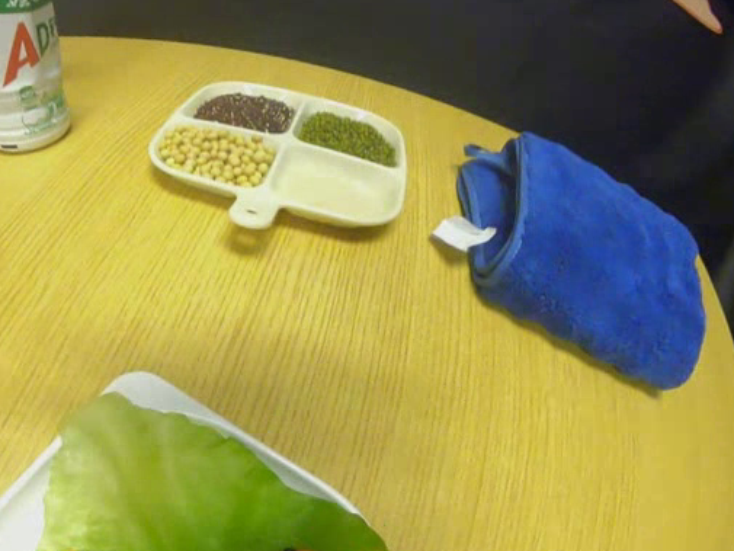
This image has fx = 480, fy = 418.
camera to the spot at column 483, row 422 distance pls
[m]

The camera is 0.233 m from the spot at column 483, row 422.

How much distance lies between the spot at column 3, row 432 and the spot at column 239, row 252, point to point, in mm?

Around 159 mm.

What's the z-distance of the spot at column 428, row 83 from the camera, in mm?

About 531 mm.

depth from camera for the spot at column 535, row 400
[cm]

The spot at column 535, row 400 sits about 25.5 cm away.

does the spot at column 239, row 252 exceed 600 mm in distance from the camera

No

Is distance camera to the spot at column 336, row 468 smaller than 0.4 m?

Yes

